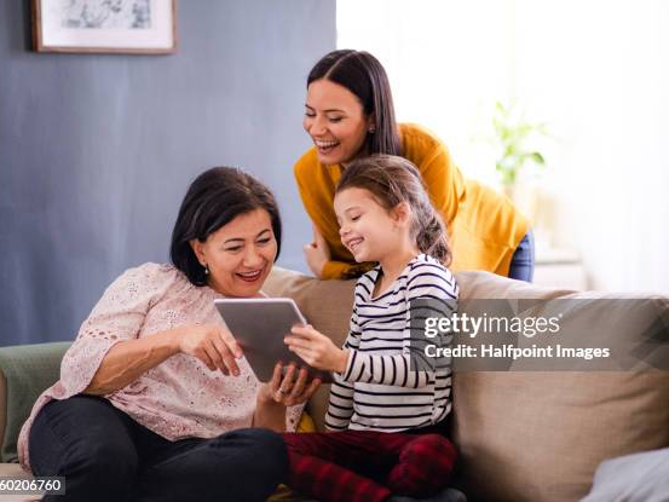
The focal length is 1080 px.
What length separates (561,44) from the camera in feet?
17.1

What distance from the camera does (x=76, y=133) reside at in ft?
11.6

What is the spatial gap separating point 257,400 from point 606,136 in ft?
10.4

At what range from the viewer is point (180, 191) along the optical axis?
3.70m

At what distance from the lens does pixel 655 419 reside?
5.94 feet

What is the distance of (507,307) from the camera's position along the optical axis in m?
2.09

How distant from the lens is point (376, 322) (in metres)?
2.19

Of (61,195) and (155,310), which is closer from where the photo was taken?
(155,310)

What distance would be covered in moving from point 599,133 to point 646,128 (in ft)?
1.05

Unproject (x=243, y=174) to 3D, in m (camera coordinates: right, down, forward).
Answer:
(-0.20, -0.17, 2.39)

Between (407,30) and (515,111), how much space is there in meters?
0.72

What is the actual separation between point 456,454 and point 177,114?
2.00 m

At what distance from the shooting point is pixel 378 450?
2062 millimetres

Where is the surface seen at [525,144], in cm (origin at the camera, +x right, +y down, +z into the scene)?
(96, -53, 540)

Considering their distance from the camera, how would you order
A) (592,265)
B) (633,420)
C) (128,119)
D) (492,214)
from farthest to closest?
(592,265)
(128,119)
(492,214)
(633,420)

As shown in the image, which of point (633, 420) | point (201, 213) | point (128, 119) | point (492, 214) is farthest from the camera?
point (128, 119)

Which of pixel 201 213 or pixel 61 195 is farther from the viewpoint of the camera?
pixel 61 195

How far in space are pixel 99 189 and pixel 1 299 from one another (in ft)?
1.56

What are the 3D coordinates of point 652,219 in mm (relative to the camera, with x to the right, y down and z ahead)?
(1403, -139, 4738)

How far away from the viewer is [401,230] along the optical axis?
2231 millimetres

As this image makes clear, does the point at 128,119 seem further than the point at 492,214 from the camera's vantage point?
Yes

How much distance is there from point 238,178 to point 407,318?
0.52 metres

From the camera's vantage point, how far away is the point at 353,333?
2.28 meters
